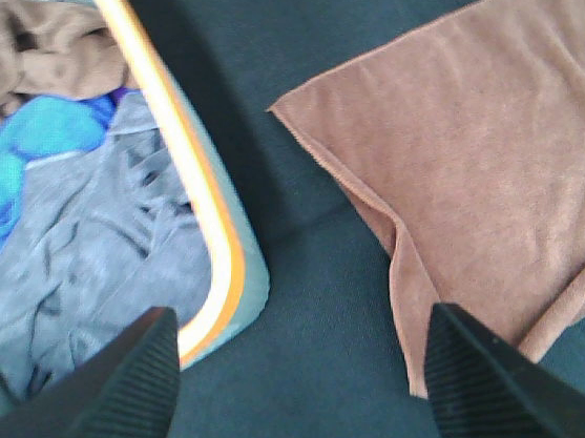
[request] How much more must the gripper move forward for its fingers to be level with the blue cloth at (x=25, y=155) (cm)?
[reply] 32.1 centimeters
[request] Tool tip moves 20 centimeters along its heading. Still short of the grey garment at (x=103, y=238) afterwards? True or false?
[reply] true
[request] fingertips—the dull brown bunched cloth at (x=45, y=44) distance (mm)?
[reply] 437 millimeters
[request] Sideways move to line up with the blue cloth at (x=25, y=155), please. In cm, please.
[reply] left 22.3 centimeters
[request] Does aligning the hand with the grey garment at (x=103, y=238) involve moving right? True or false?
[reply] false
